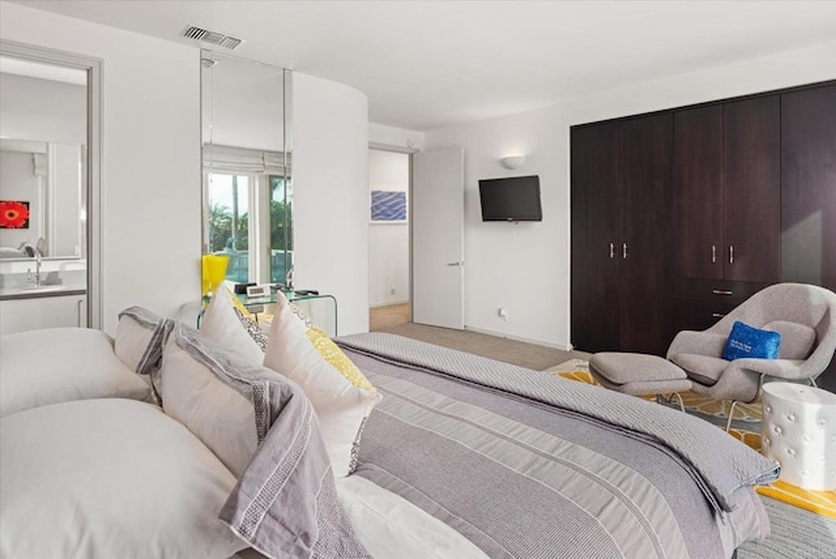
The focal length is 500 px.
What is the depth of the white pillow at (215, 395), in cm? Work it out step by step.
Opposite edges: (162, 354), (259, 443)
Actual size ≈ 28.3 cm
Size in pixels = √((259 - 162)² + (443 - 354)²) = 132 px
Depth = focal length · actual size / size in pixels = 500 · 28.3 / 132 = 107.2 cm
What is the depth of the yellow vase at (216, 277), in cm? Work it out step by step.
Opposite edges: (208, 253), (208, 295)
Actual size ≈ 31.2 cm
Size in pixels = 295 - 253 = 42 px
Depth = focal length · actual size / size in pixels = 500 · 31.2 / 42 = 371.4 cm
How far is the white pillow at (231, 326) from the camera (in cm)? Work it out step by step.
Opposite edges: (218, 286), (261, 365)
Actual size ≈ 31.0 cm
Size in pixels = √((261 - 218)² + (365 - 286)²) = 90 px
Depth = focal length · actual size / size in pixels = 500 · 31.0 / 90 = 172.2 cm
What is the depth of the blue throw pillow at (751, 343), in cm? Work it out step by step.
Opposite edges: (725, 341), (781, 341)
Actual size ≈ 35.8 cm
Size in pixels = 781 - 725 = 56 px
Depth = focal length · actual size / size in pixels = 500 · 35.8 / 56 = 319.6 cm
